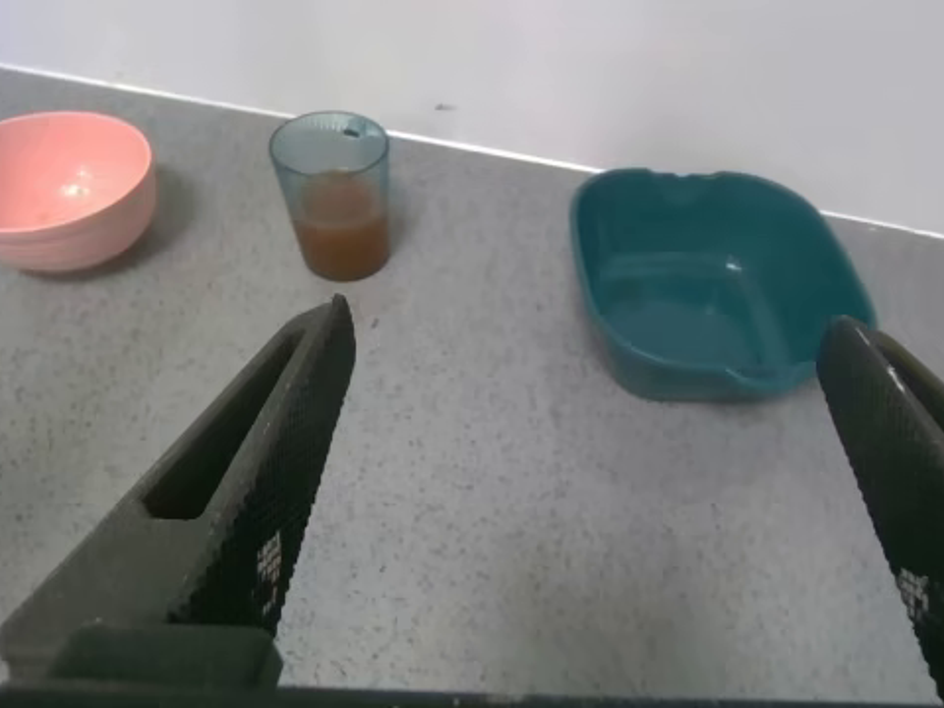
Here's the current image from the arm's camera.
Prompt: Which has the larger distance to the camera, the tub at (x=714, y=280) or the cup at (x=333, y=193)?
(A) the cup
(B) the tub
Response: (B) the tub

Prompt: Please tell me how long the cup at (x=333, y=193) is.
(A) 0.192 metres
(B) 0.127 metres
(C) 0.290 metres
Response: (B) 0.127 metres

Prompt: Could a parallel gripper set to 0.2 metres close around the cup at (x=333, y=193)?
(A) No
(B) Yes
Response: (B) Yes

